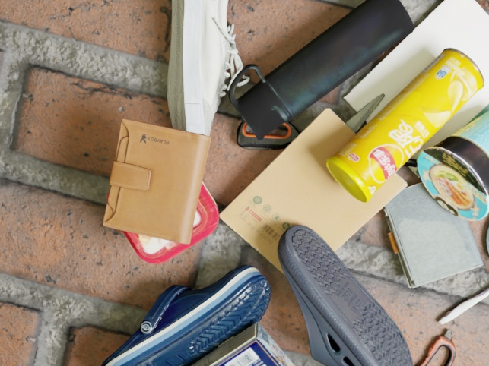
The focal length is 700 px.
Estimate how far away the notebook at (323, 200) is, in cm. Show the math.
Edges: (244, 241), (353, 132)
Actual size across the view: about 20.2 cm
Size in pixels = sqrt((353 - 244)^2 + (241 - 132)^2) = 154 px
Distance from the camera = focal length * actual size / size in pixels = 700 * 20.2 / 154 = 91.8 cm
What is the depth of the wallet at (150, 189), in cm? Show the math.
Edges: (168, 127), (145, 236)
Actual size across the view: about 13.1 cm
Size in pixels = sqrt((168 - 145)^2 + (236 - 127)^2) = 111 px
Distance from the camera = focal length * actual size / size in pixels = 700 * 13.1 / 111 = 82.6 cm
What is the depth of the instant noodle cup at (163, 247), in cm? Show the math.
Edges: (135, 252), (216, 204)
Actual size across the view: about 12.1 cm
Size in pixels = sqrt((216 - 135)^2 + (252 - 204)^2) = 94 px
Distance from the camera = focal length * actual size / size in pixels = 700 * 12.1 / 94 = 90.1 cm
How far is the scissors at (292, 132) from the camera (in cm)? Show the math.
Edges: (236, 139), (371, 113)
Actual size across the view: about 18.4 cm
Size in pixels = sqrt((371 - 236)^2 + (139 - 113)^2) = 137 px
Distance from the camera = focal length * actual size / size in pixels = 700 * 18.4 / 137 = 94.0 cm
